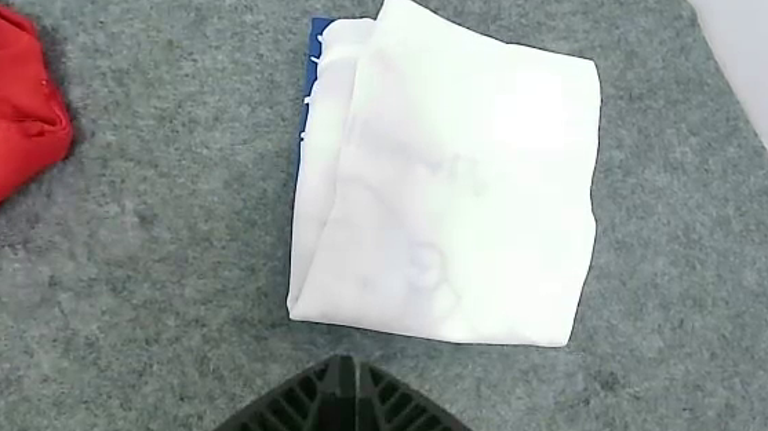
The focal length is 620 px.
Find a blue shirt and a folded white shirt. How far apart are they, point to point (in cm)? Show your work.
Blue shirt: pixel (313, 47), depth ≈ 34.7 cm
Folded white shirt: pixel (452, 178), depth ≈ 30.2 cm
Difference in the image plane ≈ 10.8 cm
Depth difference = 34.7 − 30.2 = 4.5 cm
Total distance = √(difference in the image plane² + depth difference²) = √(10.8² + 4.5²) = 11.7 cm
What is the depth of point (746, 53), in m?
0.426
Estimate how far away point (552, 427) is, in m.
0.343
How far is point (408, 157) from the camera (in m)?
0.299
